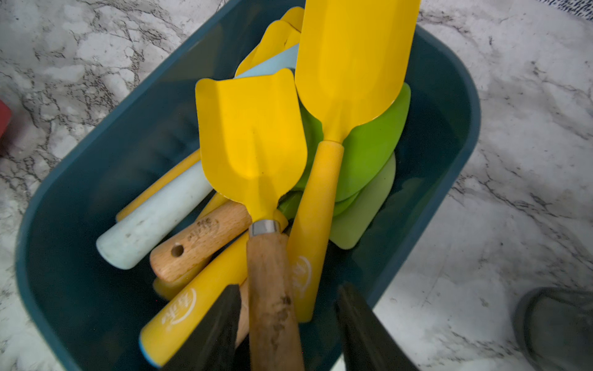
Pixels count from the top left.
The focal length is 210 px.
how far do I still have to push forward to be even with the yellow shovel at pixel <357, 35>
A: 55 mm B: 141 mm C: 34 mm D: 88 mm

D

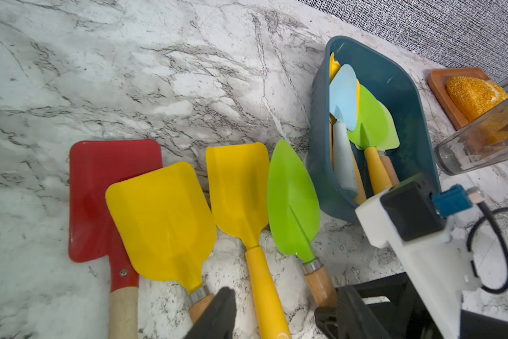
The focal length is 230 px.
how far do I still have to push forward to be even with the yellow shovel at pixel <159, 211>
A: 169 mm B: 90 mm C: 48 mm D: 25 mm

B

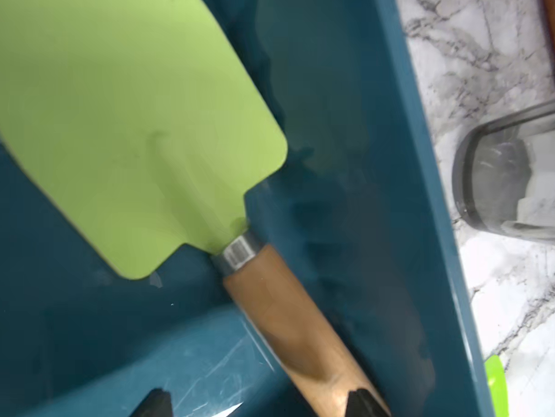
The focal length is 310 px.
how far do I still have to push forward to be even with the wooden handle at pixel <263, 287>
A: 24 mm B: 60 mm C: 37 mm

A

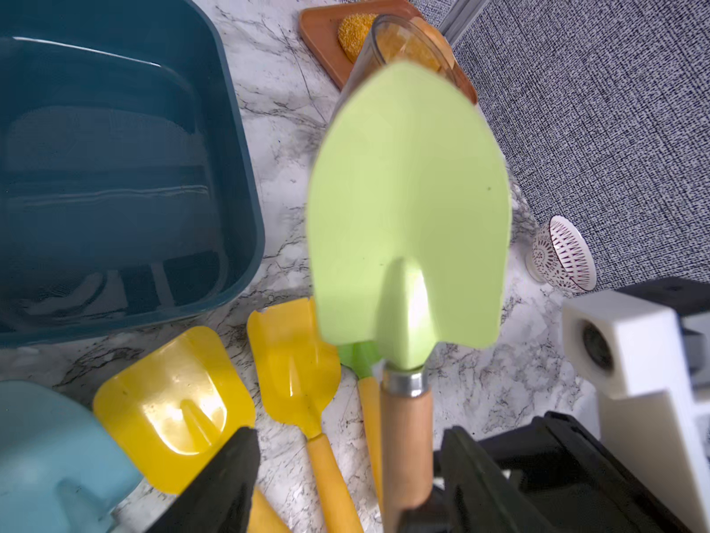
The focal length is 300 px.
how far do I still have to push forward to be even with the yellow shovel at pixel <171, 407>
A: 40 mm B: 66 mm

B

